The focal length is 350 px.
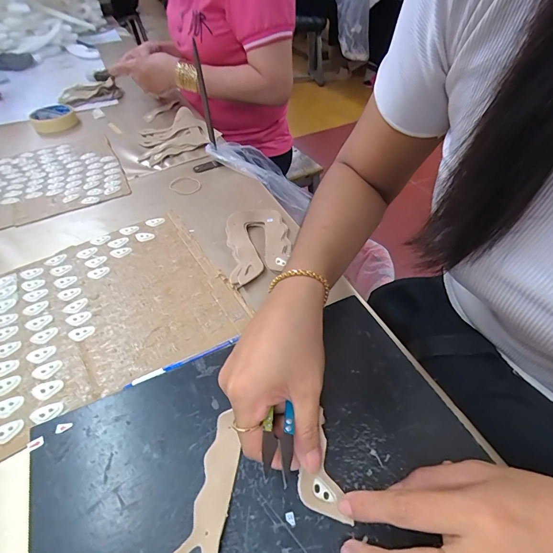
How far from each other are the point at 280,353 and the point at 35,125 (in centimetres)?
73.9

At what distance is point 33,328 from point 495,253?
0.423 metres

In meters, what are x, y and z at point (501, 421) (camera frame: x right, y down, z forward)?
(0.193, 0.125, 0.301)

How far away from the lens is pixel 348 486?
0.794ft

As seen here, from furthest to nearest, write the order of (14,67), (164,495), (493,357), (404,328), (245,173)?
1. (14,67)
2. (245,173)
3. (404,328)
4. (493,357)
5. (164,495)

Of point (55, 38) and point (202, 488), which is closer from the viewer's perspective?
point (202, 488)

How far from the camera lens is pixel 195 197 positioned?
0.531 meters

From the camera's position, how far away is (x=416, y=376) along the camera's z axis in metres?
0.296

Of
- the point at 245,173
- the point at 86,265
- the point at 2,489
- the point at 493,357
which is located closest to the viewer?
the point at 2,489

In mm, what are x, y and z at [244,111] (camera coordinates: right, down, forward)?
(-71, -365, 774)

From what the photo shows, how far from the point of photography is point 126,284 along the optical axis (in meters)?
0.405

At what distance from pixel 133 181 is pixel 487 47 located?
0.512m

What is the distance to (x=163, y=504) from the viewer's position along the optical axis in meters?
0.237

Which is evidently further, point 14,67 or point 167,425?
point 14,67

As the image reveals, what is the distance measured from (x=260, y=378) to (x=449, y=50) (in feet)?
0.790

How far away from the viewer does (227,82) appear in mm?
641

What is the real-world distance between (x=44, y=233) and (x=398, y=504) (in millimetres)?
521

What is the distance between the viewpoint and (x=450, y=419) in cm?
27.2

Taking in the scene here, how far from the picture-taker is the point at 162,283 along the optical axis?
1.329 feet

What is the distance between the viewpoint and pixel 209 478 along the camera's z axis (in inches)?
9.68

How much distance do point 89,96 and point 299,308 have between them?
0.839 metres

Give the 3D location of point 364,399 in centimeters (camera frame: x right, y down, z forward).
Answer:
(7.2, 10.0, 28.5)

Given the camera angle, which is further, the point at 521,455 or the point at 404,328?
the point at 404,328
